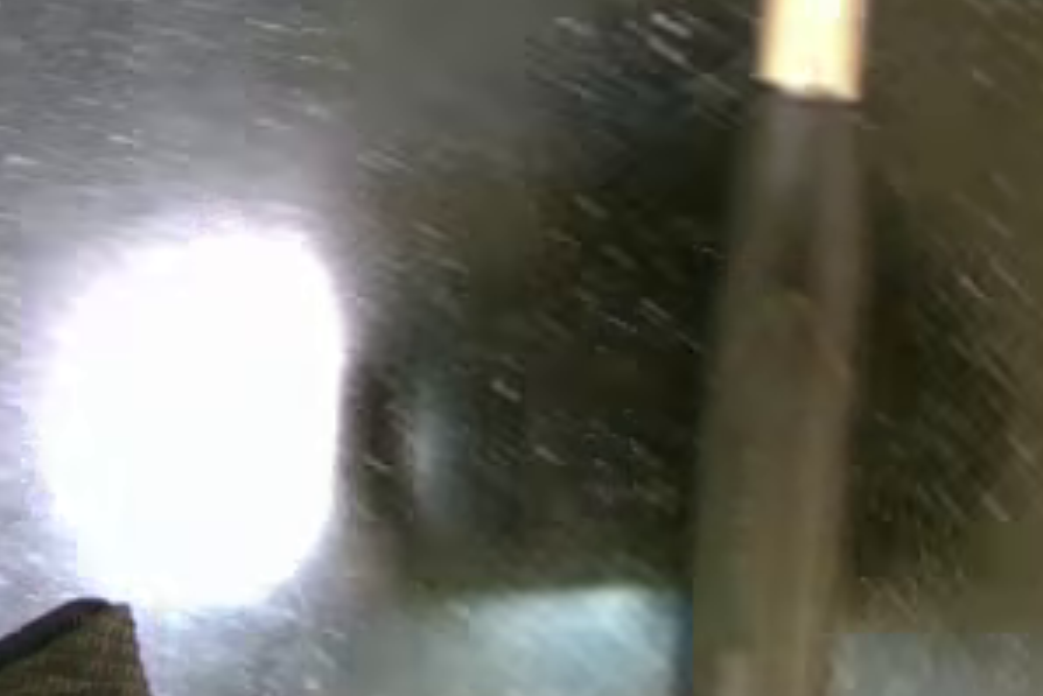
1. Checking: how far is the bright light glare from my camera right now?
(A) 13.0 cm
(B) 4.5 cm
(C) 7.7 cm
(A)
2. Measure the width of the bright light glare from the image.
(A) 2.0 cm
(B) 3.5 cm
(B)
